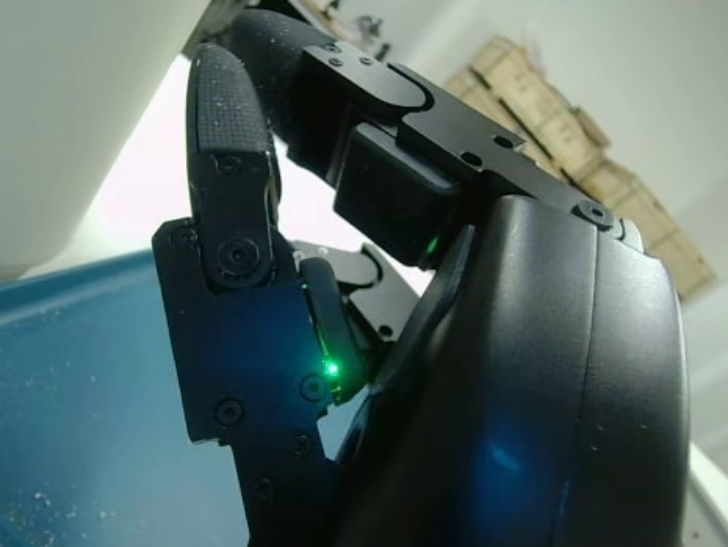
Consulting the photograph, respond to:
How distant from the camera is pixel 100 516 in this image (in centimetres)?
16.3

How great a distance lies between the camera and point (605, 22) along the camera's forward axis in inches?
117.23

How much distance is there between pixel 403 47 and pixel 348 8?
1.383ft

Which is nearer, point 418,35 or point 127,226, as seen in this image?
point 127,226

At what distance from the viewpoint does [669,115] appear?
3127mm

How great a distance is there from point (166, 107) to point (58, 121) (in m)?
0.316

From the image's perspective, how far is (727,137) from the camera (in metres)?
3.145

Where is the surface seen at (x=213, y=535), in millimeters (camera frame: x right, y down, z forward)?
(-62, 108, 186)

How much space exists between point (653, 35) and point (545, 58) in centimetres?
62.6

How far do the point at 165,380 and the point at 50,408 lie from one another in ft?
0.178

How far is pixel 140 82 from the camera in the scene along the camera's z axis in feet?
0.568

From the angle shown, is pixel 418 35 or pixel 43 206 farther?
pixel 418 35

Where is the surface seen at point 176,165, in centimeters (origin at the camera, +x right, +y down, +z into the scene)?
(-15.4, -8.8, 38.8)

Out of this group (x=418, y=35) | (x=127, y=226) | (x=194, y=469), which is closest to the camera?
(x=194, y=469)

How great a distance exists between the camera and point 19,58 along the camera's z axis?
0.147 meters

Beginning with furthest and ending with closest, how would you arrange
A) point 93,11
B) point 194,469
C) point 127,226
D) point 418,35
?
point 418,35, point 127,226, point 194,469, point 93,11

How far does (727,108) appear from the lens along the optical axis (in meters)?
3.078

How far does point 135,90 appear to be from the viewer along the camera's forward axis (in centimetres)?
17.5

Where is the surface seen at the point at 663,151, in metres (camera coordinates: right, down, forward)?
(1.975, -0.803, 3.216)

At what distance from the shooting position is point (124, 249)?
270mm

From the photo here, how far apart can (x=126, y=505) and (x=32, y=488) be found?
33mm

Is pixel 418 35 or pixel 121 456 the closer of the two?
pixel 121 456

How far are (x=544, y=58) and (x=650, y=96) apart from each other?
720 millimetres
